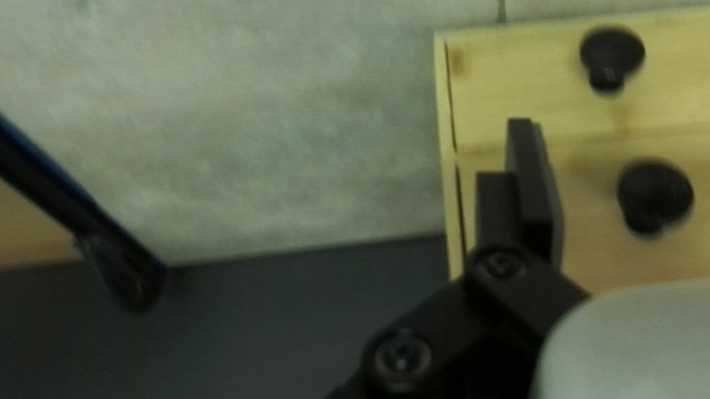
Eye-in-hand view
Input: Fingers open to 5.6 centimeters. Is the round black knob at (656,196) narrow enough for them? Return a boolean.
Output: true
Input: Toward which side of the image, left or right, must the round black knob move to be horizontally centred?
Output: left
